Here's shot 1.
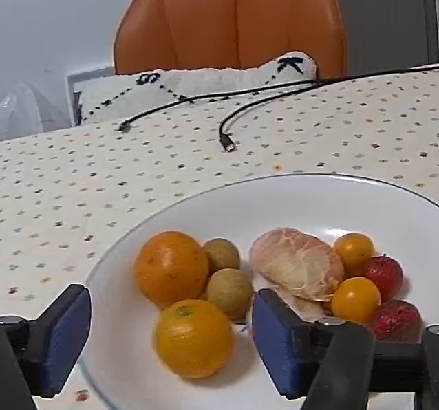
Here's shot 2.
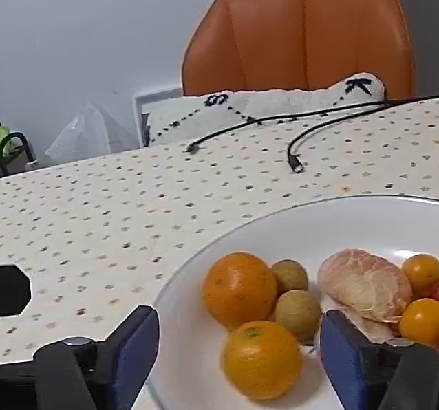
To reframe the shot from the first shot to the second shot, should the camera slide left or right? left
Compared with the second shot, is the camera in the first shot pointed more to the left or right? right
